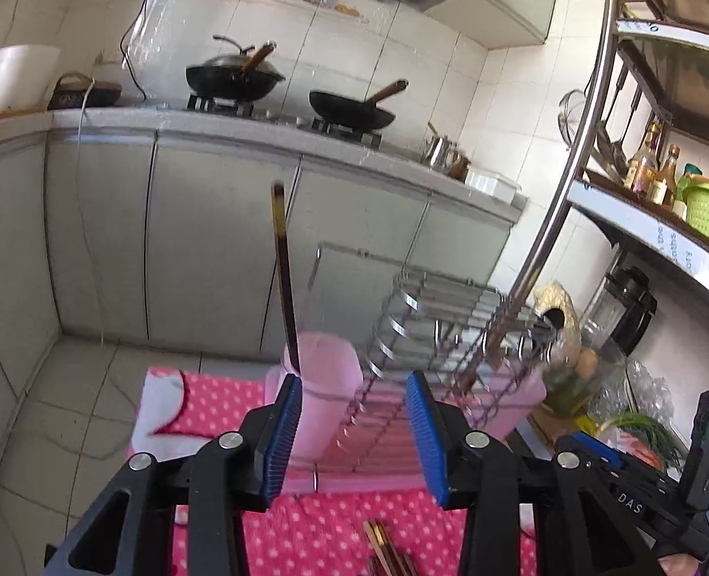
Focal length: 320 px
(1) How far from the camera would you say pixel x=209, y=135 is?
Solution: 66.5 centimetres.
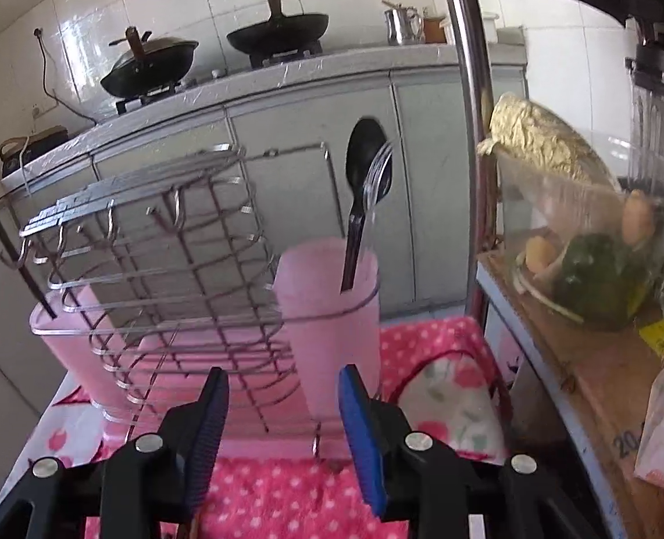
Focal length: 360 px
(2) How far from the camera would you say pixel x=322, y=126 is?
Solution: 80.6 centimetres.
